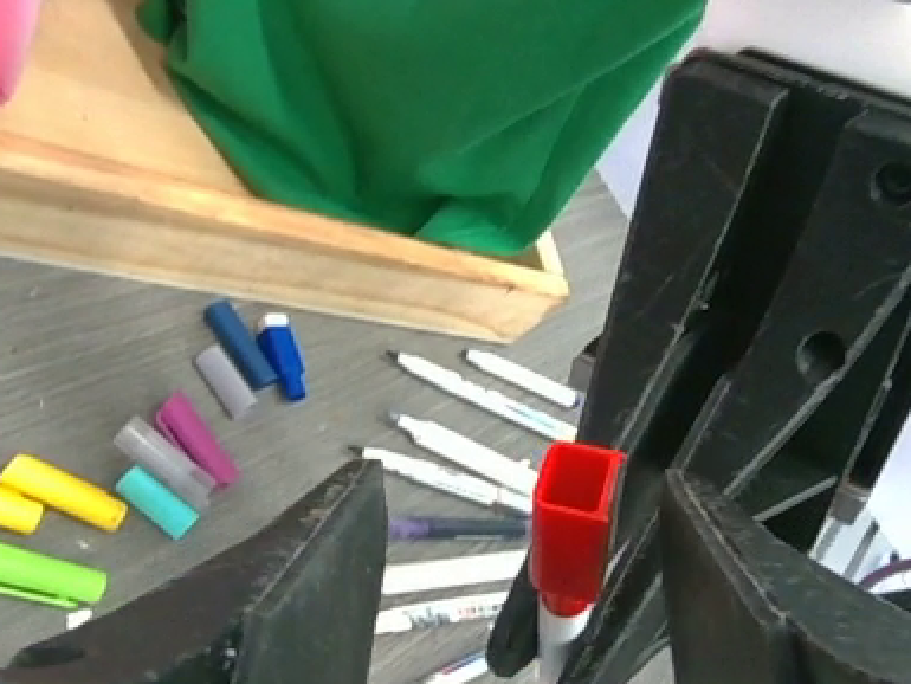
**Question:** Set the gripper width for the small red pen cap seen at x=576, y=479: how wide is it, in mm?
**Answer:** 12 millimetres

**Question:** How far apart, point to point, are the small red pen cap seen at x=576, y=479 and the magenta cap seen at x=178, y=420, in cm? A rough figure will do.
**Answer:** 26 centimetres

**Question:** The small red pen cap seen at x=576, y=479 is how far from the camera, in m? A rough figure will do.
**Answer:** 0.14 metres

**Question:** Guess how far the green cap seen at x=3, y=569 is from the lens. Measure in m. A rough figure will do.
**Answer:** 0.29 metres

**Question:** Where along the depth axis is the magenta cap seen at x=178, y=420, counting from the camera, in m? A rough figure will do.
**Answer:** 0.36 metres

